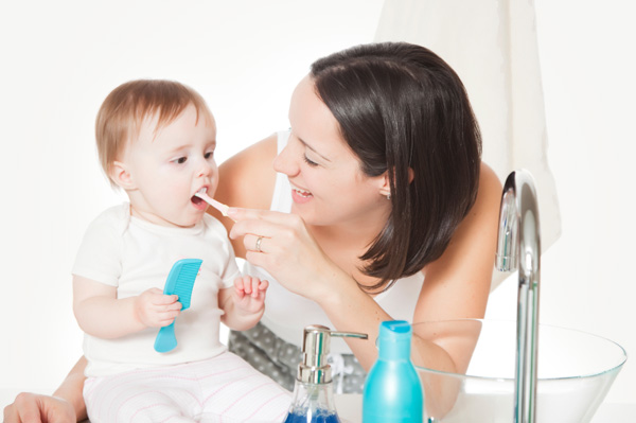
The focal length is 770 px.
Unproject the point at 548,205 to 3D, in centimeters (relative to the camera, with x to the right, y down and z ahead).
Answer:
(64, -2, 213)

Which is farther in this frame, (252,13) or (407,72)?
(252,13)

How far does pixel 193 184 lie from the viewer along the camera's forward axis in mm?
1438

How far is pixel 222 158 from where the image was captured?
119 inches

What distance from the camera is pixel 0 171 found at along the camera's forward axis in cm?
295

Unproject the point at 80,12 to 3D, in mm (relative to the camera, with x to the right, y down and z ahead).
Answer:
(-897, -751, 2904)

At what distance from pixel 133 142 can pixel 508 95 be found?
1119 mm

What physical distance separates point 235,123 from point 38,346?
121cm

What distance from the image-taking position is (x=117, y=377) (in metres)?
1.33

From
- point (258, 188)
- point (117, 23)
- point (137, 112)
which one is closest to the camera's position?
point (137, 112)

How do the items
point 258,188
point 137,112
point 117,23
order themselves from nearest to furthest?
point 137,112 < point 258,188 < point 117,23

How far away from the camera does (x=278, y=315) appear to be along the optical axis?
1859 millimetres

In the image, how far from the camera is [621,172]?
304cm

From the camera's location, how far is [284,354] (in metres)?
1.94

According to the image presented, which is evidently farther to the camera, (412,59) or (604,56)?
(604,56)

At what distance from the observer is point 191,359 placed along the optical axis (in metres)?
1.39

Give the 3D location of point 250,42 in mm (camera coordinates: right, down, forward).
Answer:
(-258, -646, 2953)

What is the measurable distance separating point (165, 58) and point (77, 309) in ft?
5.79

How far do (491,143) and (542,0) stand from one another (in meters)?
1.13

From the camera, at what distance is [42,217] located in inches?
119

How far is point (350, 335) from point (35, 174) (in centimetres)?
234

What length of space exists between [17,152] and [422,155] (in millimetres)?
2030

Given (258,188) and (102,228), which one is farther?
(258,188)
